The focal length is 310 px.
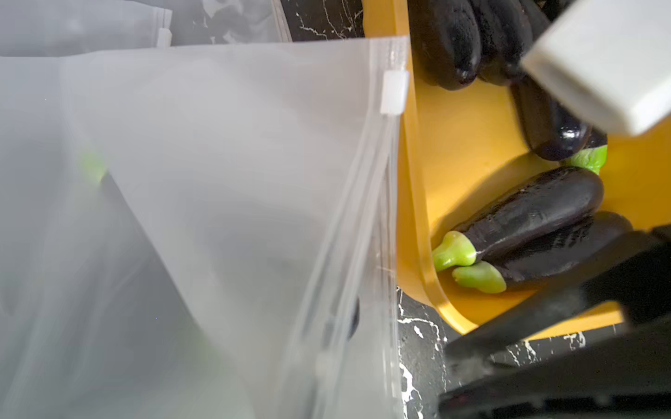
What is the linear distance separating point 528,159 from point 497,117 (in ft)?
0.145

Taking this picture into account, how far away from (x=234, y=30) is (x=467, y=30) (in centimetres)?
16.4

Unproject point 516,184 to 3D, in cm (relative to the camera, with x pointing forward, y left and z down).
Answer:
(28.5, -15.1, -1.9)

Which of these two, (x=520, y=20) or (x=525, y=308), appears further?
(x=520, y=20)

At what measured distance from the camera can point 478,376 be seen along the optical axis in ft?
0.399

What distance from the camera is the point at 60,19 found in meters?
0.167

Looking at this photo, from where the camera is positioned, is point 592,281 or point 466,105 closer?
point 592,281

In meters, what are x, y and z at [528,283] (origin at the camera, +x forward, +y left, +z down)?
(0.246, -0.140, 0.052)

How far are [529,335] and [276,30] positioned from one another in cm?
22.2

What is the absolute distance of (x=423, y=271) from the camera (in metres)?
0.163

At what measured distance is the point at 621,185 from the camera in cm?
29.1

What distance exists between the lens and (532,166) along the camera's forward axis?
0.957ft

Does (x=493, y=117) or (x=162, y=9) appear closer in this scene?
(x=162, y=9)

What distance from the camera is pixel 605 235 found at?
264mm

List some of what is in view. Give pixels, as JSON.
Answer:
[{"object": "white slider", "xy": [393, 92]}, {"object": "frosted zip-top bag", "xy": [203, 176]}, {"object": "zipper strip", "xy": [351, 235]}]

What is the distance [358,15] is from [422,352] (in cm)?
25.1

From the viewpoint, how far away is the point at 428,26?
23.1 centimetres

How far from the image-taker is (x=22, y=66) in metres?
0.155
